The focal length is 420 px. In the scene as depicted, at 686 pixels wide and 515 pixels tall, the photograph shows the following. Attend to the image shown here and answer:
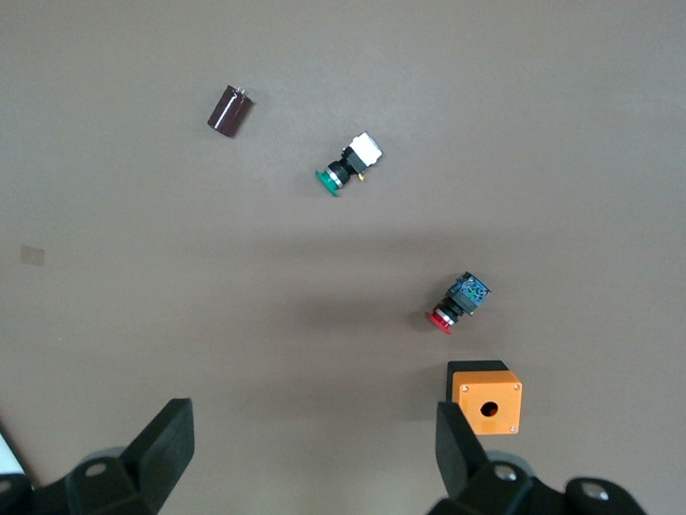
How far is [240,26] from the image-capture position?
47.5 cm

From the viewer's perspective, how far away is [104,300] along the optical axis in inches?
21.45

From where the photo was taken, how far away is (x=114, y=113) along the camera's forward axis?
494 millimetres

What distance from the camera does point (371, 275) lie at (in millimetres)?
539

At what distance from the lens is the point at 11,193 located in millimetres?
514

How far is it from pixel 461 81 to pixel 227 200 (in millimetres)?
317

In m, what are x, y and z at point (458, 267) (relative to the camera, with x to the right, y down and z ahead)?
(0.146, 0.011, 0.538)

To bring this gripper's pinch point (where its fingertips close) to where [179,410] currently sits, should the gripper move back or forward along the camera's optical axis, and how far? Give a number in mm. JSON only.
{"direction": "back", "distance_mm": 26}

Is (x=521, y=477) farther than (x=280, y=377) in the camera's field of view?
No

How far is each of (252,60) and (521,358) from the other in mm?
515

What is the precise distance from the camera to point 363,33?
477mm

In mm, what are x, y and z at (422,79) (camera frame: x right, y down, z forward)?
(91, -212, 488)

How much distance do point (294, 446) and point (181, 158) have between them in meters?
0.42

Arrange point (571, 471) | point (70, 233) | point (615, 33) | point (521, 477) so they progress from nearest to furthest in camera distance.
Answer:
point (521, 477), point (615, 33), point (70, 233), point (571, 471)

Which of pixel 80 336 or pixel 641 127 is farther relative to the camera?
pixel 80 336

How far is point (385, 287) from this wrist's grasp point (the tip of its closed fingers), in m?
0.39

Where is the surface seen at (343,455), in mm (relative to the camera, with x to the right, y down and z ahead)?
(-3, 283, 597)

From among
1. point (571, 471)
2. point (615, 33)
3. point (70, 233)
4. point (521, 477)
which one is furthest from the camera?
point (571, 471)

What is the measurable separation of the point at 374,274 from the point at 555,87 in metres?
0.31

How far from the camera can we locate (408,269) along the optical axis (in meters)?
0.54

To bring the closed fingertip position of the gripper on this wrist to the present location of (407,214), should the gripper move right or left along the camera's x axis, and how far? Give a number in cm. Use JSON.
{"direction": "right", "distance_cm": 8.9}

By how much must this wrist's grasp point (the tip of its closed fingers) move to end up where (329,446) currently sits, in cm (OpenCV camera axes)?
(-1.2, 21.0, 43.0)

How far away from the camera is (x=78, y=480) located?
10.0 centimetres

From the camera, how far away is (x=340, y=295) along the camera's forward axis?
54.5 centimetres

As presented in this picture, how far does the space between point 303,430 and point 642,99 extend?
611 millimetres

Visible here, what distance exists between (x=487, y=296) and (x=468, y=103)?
9.60 inches
